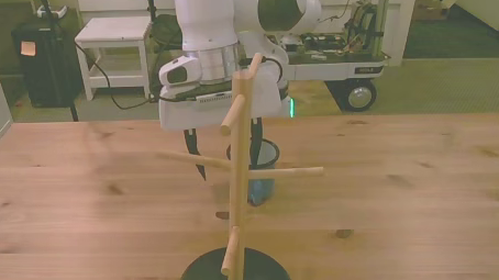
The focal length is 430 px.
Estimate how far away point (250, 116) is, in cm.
71.6
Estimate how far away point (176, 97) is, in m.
0.692
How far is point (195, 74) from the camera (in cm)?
65.8
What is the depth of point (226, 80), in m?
0.679
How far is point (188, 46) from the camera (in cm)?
65.4
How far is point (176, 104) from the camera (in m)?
0.694
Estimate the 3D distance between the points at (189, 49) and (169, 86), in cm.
6.3
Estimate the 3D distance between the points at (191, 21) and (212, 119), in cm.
15.9
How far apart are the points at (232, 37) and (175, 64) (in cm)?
9.7
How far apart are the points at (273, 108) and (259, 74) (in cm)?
6.1
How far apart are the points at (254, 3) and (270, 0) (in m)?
0.028
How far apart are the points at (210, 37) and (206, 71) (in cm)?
5.0
